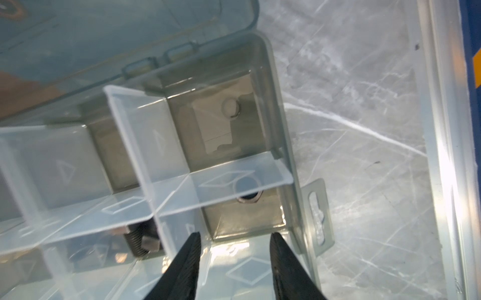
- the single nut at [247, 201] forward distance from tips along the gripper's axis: 0.045 m
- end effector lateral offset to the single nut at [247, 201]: 0.012 m to the right
